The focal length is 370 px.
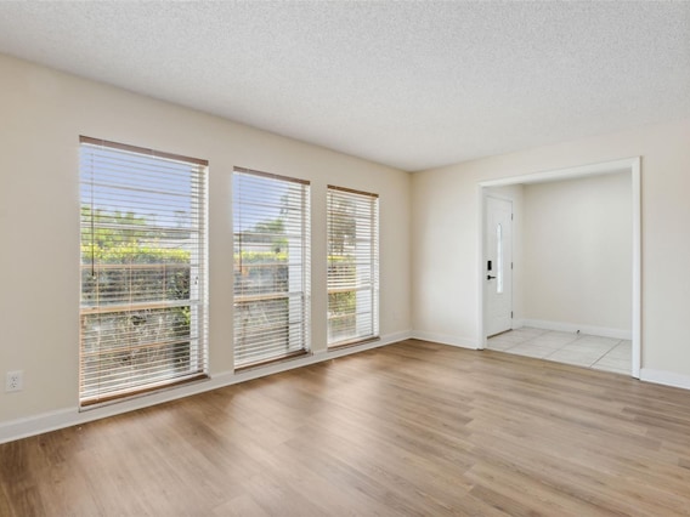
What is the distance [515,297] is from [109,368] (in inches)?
239

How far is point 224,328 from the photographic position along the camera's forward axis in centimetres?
365

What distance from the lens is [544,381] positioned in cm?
376

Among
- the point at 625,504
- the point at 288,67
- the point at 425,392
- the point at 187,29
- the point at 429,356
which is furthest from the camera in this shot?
the point at 429,356

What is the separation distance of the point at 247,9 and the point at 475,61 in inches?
60.9

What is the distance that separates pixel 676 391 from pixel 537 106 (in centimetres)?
300

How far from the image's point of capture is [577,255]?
6118 millimetres

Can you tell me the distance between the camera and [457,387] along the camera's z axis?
11.8ft

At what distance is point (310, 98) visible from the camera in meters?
3.20

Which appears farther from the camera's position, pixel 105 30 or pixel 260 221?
pixel 260 221

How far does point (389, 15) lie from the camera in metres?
2.11

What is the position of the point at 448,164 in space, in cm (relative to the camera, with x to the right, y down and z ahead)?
(153, -138, 540)

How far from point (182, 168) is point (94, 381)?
6.36 ft

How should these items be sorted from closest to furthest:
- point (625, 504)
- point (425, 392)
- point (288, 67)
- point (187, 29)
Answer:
point (625, 504) → point (187, 29) → point (288, 67) → point (425, 392)

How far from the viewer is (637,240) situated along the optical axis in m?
3.86

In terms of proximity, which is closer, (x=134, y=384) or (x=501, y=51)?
(x=501, y=51)

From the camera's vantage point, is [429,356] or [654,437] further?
[429,356]

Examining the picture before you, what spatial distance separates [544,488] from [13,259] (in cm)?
367

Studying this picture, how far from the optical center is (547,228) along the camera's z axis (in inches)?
253

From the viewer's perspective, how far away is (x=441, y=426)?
2.76 m

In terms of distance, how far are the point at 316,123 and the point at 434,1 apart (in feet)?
6.35

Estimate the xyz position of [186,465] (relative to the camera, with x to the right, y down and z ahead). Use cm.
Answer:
(-96, 126, 225)

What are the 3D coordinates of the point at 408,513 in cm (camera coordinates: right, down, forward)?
(32, 126, 182)
